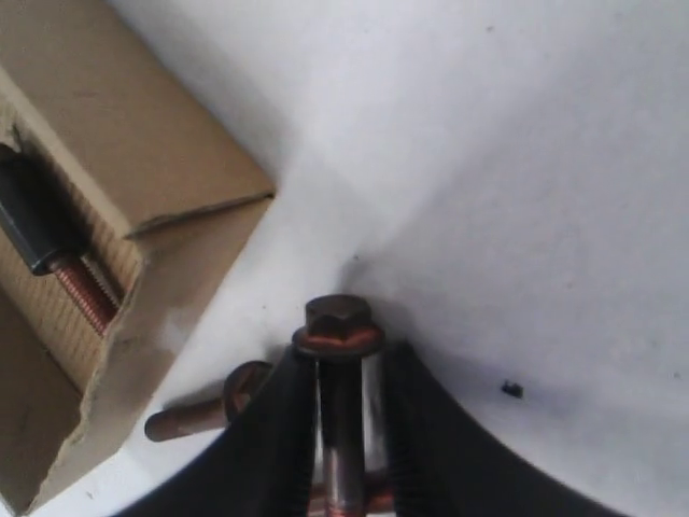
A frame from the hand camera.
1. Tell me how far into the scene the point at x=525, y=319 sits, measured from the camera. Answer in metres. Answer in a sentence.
It's roughly 0.100 m from the lens.
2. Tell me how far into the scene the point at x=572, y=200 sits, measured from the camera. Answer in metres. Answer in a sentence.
It's roughly 0.090 m from the lens.
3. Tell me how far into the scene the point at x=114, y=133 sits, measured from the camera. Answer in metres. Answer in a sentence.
It's roughly 0.106 m from the lens.
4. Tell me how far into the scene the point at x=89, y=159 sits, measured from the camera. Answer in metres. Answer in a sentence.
It's roughly 0.098 m from the lens.
